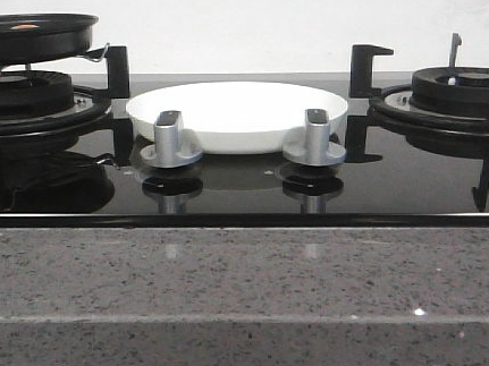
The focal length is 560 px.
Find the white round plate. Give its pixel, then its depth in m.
(277, 108), 0.537 m
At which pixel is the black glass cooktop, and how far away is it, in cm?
(208, 151), 39.7 cm
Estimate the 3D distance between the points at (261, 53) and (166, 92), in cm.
29.4
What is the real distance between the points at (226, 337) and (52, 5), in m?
0.675
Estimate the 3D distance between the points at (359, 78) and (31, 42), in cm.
29.4
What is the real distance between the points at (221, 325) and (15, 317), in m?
0.087
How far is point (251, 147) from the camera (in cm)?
39.3
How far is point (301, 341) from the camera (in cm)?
23.6
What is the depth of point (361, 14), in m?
0.756
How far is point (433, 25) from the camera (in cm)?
76.1
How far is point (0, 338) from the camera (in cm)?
23.8
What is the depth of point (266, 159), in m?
0.400
